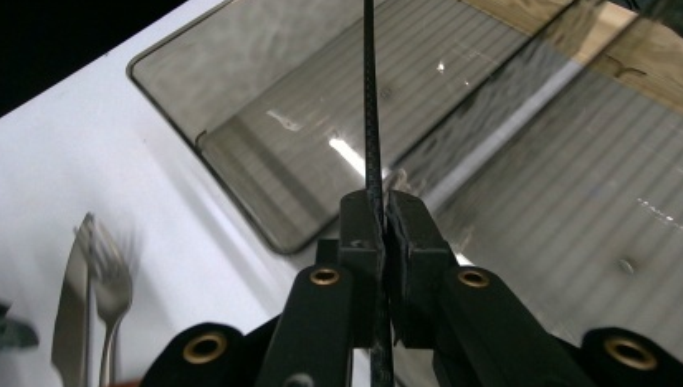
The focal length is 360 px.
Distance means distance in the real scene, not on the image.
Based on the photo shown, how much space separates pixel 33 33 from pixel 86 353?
30.9 centimetres

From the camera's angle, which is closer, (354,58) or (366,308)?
(366,308)

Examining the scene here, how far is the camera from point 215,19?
0.733ft

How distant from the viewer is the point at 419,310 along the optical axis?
0.07m

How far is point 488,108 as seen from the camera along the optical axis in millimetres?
199

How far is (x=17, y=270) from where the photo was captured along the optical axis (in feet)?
0.81

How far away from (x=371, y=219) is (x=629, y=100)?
0.24 metres

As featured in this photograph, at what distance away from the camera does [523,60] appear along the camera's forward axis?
18.5 centimetres

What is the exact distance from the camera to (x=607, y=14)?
235 mm

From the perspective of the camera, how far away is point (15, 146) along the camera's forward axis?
0.980 ft

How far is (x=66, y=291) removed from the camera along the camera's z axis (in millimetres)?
230

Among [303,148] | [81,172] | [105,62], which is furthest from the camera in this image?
[105,62]

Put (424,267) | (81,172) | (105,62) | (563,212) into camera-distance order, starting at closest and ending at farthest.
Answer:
1. (424,267)
2. (563,212)
3. (81,172)
4. (105,62)

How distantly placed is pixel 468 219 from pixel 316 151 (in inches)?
4.35

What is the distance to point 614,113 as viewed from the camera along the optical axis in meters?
0.23

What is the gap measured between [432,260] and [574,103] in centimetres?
22.9

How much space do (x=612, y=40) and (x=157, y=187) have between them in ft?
1.09

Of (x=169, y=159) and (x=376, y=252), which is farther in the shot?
(x=169, y=159)

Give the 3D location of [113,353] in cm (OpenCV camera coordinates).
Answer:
(-13.6, 9.5, 21.3)

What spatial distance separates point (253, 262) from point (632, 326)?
207 millimetres

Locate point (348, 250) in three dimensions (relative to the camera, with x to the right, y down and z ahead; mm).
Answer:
(1, 12, 75)

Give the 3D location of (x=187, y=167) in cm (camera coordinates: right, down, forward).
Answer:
(-11.3, -1.9, 26.5)

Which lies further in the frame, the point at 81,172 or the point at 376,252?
the point at 81,172
